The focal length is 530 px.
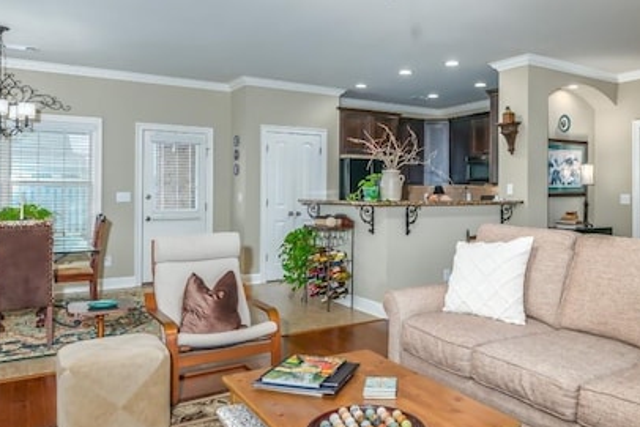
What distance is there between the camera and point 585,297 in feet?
8.23

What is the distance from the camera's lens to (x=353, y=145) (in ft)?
24.8

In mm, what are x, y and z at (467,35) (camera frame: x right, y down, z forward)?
(1321, -1594, 4542)

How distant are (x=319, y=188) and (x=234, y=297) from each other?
403 cm

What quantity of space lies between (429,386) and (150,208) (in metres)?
5.45

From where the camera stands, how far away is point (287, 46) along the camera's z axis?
514cm

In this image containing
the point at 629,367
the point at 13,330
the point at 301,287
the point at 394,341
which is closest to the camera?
the point at 629,367

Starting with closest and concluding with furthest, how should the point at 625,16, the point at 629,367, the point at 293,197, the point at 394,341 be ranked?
1. the point at 629,367
2. the point at 394,341
3. the point at 625,16
4. the point at 293,197

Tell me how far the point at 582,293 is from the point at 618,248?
0.29m

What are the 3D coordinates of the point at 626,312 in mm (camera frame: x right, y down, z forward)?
(1415, 460, 2299)

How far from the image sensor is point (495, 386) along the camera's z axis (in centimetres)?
226

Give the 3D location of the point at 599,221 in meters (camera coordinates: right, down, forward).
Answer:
(3.41, 0.10, 6.08)

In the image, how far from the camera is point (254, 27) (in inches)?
180

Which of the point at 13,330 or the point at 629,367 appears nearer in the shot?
the point at 629,367

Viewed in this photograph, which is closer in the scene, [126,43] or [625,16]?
[625,16]

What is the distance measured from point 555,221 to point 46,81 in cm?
605

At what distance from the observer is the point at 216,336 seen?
3.15m

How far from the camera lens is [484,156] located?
7.42 metres

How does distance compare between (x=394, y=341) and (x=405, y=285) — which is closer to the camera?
(x=394, y=341)

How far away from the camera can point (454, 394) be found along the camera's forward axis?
6.27ft

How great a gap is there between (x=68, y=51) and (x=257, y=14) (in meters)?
2.42

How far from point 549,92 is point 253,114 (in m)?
3.54

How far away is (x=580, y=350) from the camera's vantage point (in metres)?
2.20
